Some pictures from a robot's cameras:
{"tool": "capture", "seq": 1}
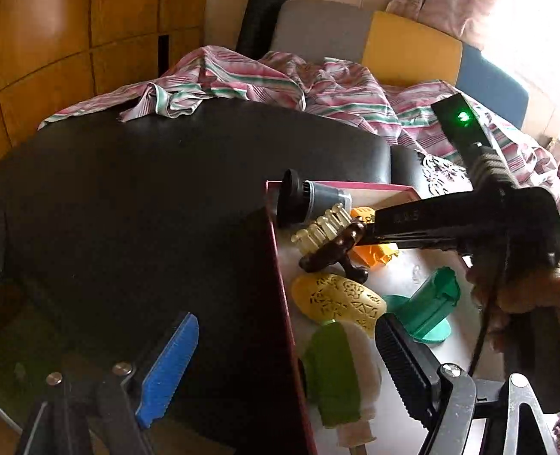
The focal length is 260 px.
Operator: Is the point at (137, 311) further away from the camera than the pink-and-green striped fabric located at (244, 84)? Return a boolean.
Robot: False
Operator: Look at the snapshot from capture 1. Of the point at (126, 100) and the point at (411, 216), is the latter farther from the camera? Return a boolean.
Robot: False
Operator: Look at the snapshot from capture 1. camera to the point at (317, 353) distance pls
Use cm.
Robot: About 13.5 centimetres
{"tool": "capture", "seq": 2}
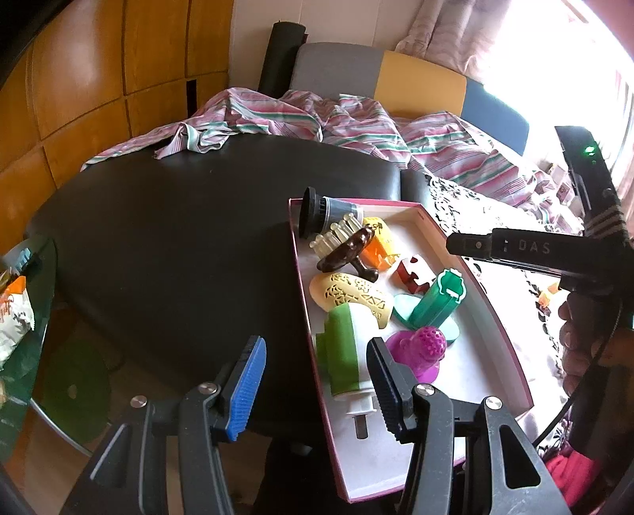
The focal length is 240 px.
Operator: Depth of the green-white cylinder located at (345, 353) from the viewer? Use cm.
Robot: About 14.4 centimetres
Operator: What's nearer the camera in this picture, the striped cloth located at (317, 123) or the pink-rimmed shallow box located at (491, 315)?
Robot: The pink-rimmed shallow box
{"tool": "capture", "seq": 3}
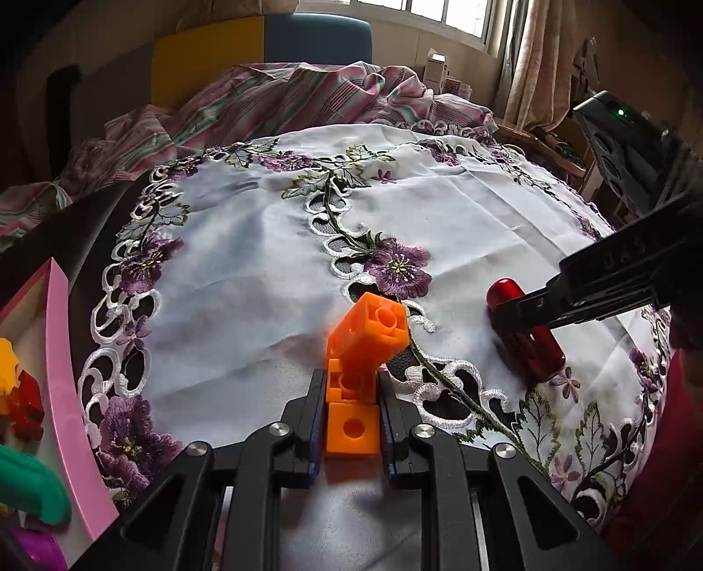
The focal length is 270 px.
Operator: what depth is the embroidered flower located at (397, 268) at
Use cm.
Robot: About 18.3 centimetres
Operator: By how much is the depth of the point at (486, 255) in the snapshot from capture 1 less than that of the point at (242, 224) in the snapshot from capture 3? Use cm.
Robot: 7.0 centimetres
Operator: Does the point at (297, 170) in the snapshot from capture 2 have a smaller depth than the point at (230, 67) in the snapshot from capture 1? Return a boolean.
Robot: True
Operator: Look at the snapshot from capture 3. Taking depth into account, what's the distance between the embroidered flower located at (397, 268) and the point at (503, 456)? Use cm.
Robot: About 14.1 centimetres
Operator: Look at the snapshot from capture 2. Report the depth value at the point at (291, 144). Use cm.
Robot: About 51.0 centimetres
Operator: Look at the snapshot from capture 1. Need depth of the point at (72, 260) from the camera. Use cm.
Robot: About 21.4 centimetres
